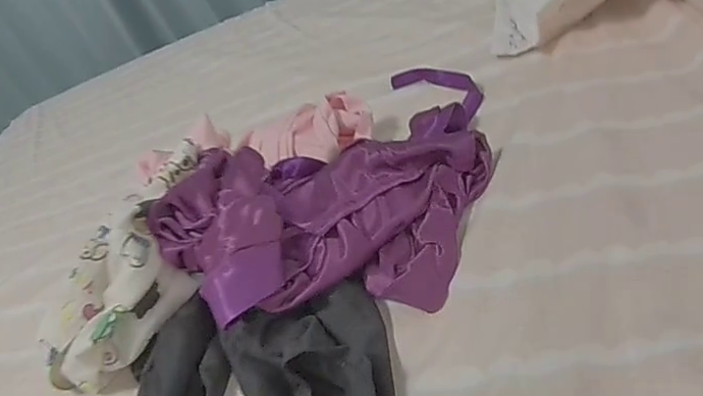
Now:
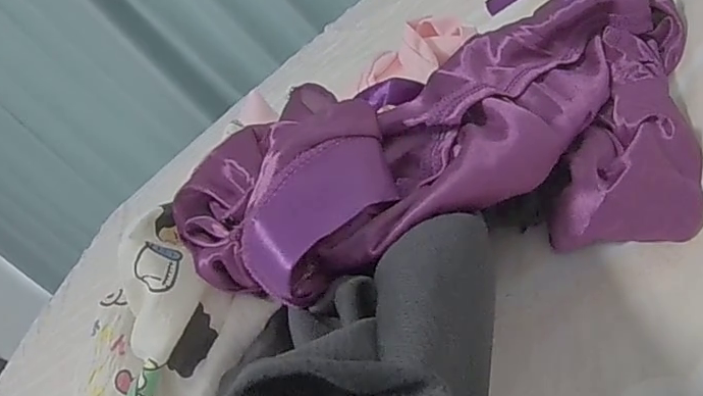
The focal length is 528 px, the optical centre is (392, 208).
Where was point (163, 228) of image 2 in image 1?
[139, 218]
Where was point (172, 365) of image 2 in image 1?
[133, 311]
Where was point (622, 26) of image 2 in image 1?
[451, 165]
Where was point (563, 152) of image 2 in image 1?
[378, 247]
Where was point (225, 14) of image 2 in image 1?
out of view
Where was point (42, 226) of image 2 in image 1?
out of view
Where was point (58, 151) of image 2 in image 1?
out of view
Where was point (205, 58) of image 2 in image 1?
out of view
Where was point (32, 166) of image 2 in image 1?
out of view
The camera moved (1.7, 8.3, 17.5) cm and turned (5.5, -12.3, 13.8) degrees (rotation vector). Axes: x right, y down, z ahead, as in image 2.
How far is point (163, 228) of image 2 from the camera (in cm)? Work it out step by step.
Match in image 1: (139, 218)
Lens distortion: too large to triangulate
Depth by eye ~ 28.1 cm
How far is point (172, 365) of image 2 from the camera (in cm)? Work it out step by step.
Match in image 1: (133, 311)
Lens distortion: too large to triangulate
Depth by eye ~ 25.3 cm
